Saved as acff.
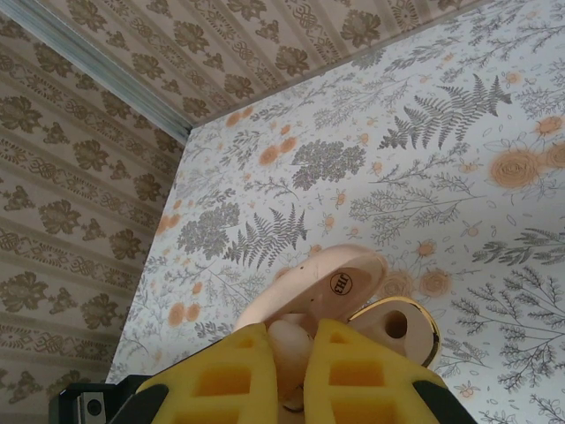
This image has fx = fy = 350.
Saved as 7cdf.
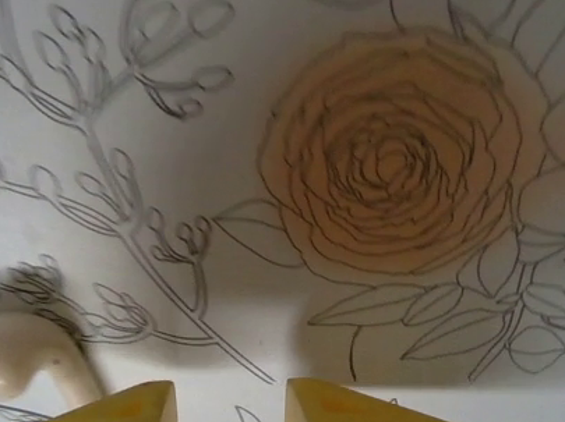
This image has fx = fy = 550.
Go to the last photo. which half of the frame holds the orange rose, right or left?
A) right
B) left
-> A
